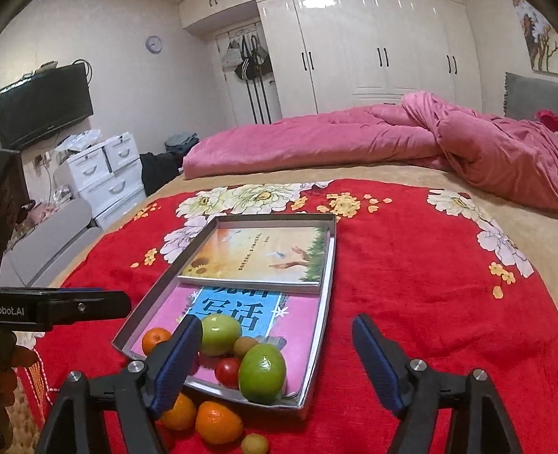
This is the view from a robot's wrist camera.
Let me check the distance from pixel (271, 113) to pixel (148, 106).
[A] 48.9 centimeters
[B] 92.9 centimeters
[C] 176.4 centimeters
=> [C] 176.4 centimeters
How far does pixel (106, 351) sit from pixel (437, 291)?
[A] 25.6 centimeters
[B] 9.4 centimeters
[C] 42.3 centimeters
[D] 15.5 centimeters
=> [C] 42.3 centimeters
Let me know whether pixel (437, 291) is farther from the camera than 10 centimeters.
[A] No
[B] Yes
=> [B] Yes
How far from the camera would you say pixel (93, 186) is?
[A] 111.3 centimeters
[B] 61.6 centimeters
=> [A] 111.3 centimeters
